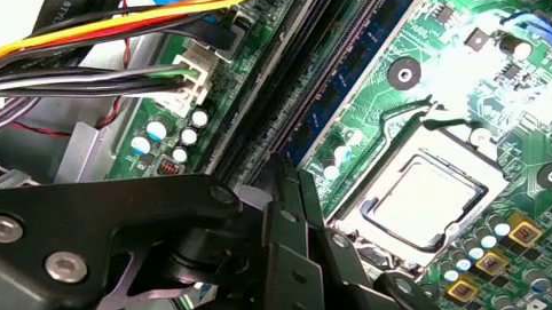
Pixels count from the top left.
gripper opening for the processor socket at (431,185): 2.2 in
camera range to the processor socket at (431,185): 7.2 in
